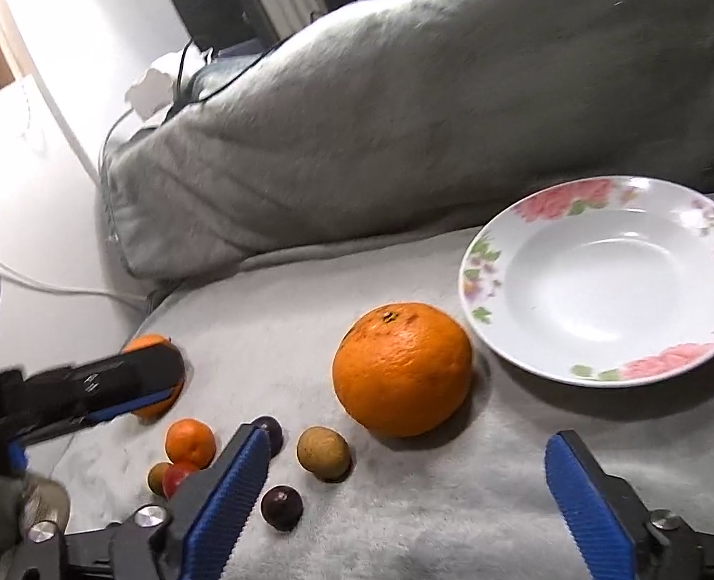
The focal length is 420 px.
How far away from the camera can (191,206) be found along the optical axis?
44.2 cm

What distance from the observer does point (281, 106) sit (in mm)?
311

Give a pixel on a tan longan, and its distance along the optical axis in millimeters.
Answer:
[323,452], 204 millimeters

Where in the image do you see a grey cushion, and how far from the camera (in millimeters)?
(468, 99), 262 millimeters

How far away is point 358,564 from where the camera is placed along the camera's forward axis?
16.0cm

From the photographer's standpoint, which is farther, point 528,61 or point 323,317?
point 323,317

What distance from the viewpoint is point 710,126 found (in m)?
0.20

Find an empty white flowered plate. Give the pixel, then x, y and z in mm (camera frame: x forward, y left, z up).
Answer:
[617,281], at (216, -156, 7)

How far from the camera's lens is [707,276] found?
0.562 ft

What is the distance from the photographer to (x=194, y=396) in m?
0.33

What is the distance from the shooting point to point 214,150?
366 mm

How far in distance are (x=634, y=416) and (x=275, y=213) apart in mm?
345

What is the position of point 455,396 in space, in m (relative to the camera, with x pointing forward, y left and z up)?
(0.192, -0.047, -0.051)

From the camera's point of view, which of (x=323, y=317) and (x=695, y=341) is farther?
(x=323, y=317)

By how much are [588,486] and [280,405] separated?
226mm

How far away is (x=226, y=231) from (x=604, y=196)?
37.2 cm

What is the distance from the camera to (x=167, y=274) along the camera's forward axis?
479 millimetres

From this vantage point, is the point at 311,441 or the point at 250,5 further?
the point at 250,5

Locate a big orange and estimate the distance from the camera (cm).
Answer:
[403, 367], 18.6 cm

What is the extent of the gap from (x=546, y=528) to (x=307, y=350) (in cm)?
21.1

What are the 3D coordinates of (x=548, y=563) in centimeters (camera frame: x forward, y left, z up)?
(12.4, -7.3, -10.7)
